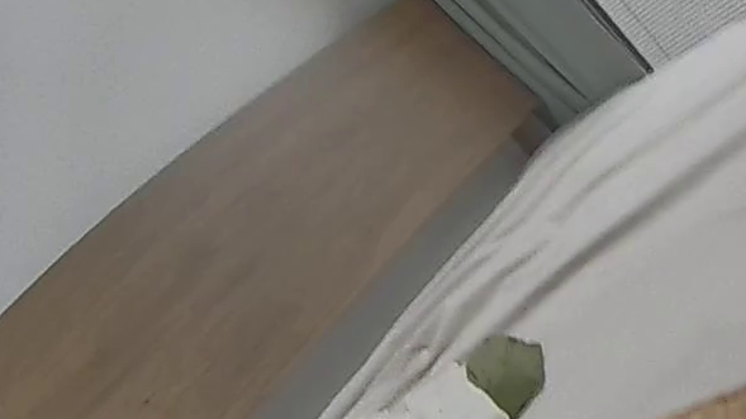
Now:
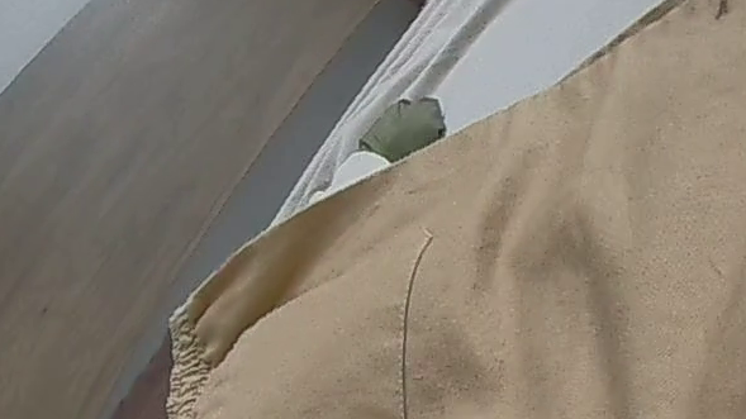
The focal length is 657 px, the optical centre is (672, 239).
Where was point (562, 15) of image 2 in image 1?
[656, 320]
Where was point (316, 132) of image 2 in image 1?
[419, 272]
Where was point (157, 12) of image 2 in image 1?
[287, 139]
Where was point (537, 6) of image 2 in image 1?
[636, 281]
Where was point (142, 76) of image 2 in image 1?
[266, 199]
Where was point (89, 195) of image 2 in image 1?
[203, 303]
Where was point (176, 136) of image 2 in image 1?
[290, 260]
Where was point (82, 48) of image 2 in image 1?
[214, 164]
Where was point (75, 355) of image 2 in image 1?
out of view
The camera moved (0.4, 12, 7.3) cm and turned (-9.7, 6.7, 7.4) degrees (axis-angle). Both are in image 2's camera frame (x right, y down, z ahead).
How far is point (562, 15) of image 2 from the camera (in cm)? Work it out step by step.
Match in image 1: (656, 320)
Lens distortion: too large to triangulate
Depth: about 38.7 cm
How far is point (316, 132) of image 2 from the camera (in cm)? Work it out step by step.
Match in image 1: (419, 272)
Lens distortion: too large to triangulate
Depth: about 106.6 cm
